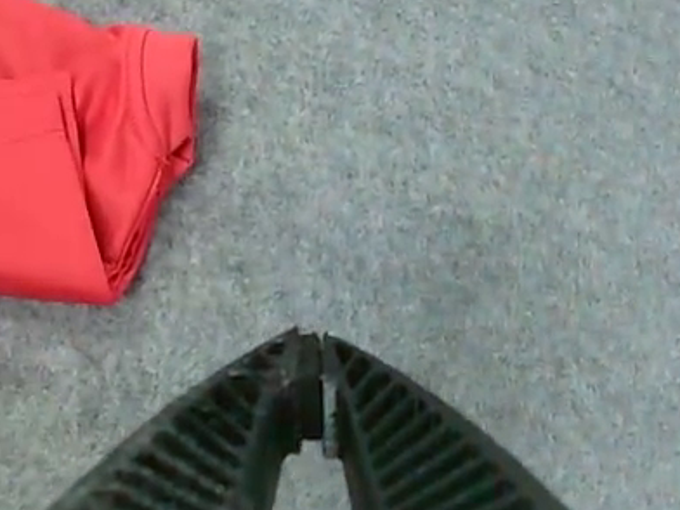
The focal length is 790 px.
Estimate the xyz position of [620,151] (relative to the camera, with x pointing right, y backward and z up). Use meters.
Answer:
(0.172, -0.478, 0.064)

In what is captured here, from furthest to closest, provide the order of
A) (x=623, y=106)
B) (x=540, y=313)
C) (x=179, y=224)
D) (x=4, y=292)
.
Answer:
(x=623, y=106)
(x=540, y=313)
(x=179, y=224)
(x=4, y=292)

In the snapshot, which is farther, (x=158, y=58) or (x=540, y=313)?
(x=540, y=313)

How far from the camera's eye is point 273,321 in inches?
14.20

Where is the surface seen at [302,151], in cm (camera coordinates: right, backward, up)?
(-1.8, -38.7, 5.1)

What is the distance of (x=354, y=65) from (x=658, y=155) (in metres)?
0.212

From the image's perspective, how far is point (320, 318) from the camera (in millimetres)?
371

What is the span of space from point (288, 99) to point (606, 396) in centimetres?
23.5

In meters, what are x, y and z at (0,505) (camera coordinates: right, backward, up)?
(-0.126, -0.303, -0.093)

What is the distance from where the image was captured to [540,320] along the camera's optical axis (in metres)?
0.424

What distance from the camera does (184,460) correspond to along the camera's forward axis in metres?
0.101

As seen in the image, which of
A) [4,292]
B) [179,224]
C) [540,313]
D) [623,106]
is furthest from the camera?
[623,106]

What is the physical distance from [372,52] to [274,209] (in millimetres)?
108

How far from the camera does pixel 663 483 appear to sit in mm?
434

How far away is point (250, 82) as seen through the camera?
0.383 m

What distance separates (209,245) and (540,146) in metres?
0.208

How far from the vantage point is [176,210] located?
354 millimetres

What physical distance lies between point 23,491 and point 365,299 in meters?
0.167

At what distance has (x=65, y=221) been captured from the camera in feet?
1.025

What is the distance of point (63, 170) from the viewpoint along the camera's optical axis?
0.316 meters

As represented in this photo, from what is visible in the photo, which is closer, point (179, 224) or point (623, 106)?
point (179, 224)

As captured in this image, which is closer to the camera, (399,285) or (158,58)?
(158,58)

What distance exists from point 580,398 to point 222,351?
0.655 feet
